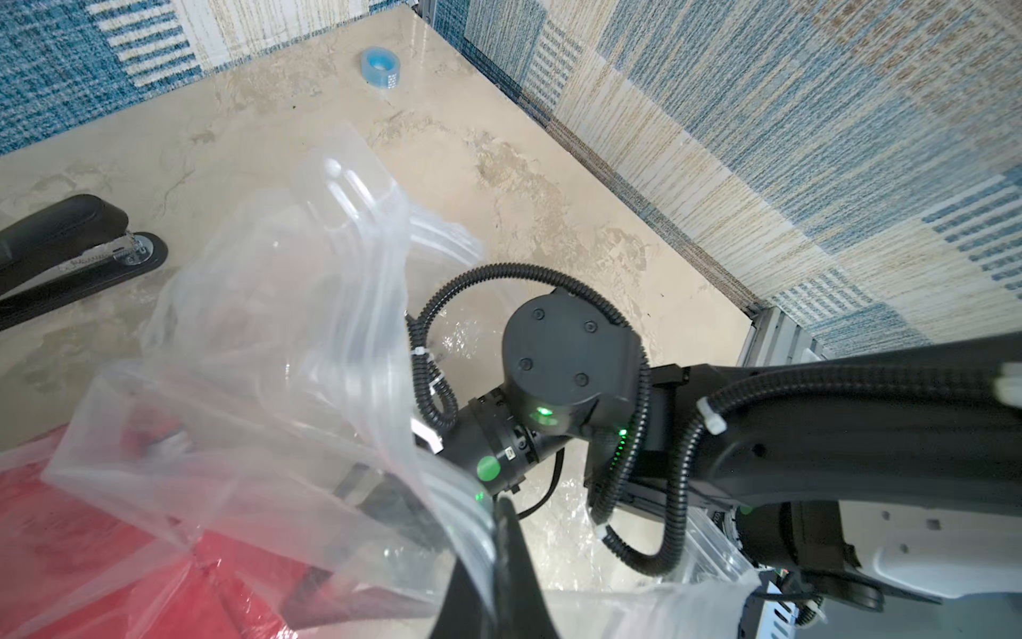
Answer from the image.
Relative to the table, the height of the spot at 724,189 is 7.8 cm.
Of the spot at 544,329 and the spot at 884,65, the spot at 884,65 is higher.
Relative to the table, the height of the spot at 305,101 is 0.0 cm.
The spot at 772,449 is 22.9 cm above the table.
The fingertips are 25.5 cm off the table.
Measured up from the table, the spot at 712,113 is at 13.4 cm.
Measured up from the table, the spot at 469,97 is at 0.0 cm.
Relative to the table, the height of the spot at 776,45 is 21.4 cm.
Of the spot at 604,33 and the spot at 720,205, the spot at 604,33 is higher.
